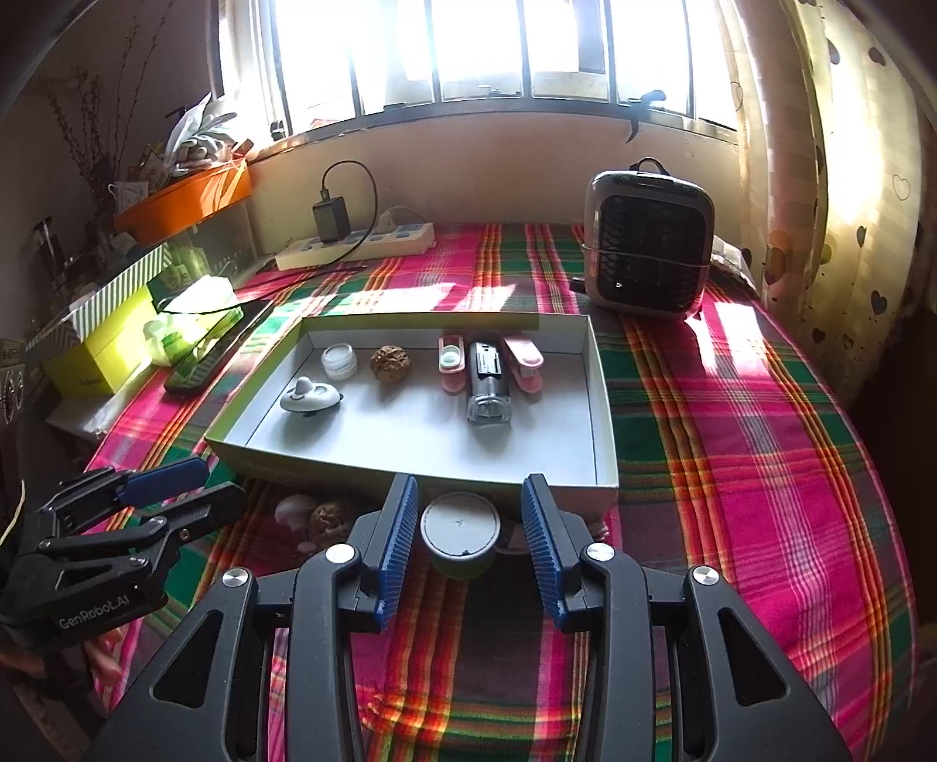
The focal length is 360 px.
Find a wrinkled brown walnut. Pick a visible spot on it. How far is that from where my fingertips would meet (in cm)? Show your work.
Where the fingertips would meet: at (468, 492), depth: about 12.9 cm
Wrinkled brown walnut: at (392, 361), depth: about 25.0 cm
Forward = object depth - fingertip depth = 25.0 - 12.9 = 12.1 cm
Right of the fingertips: about -5.3 cm
Down from the fingertips: about -5.9 cm
Total distance = sqrt(forward^2 + right^2 + down^2) = sqrt(12.1^2 + (-5.3)^2 + (-5.9)^2) = 14.5 cm
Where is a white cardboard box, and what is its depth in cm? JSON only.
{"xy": [408, 427], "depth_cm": 23.1}
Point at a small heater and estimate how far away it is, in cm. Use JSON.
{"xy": [649, 225], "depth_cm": 24.5}
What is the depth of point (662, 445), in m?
0.201
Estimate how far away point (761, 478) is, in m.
0.169
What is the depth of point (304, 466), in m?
0.174
